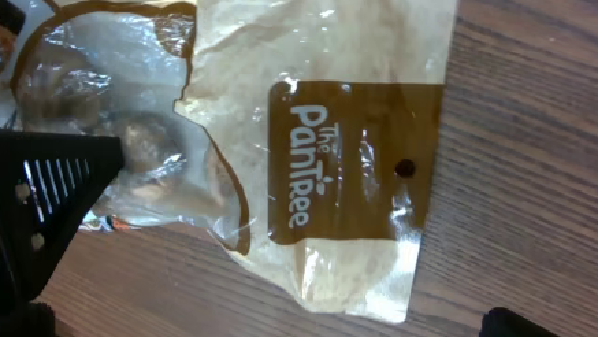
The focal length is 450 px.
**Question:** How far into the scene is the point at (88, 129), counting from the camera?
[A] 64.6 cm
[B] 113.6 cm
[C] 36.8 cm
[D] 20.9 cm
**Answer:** D

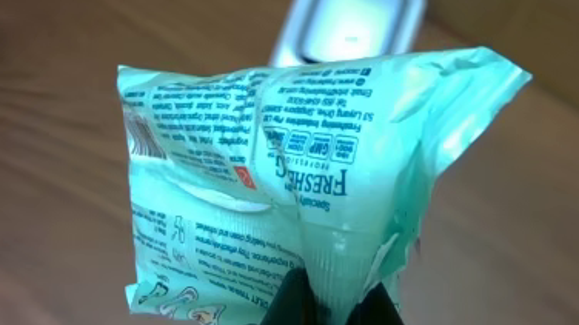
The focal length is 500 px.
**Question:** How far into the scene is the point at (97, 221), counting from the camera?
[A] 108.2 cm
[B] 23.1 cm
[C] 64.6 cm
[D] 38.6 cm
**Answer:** D

